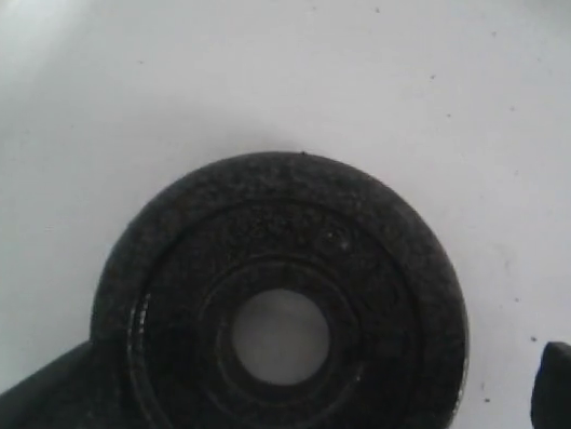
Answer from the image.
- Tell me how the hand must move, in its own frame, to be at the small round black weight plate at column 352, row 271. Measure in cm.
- 0.7 centimetres right, 1.7 centimetres up, 2.0 centimetres forward.
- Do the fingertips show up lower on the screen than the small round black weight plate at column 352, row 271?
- Yes.
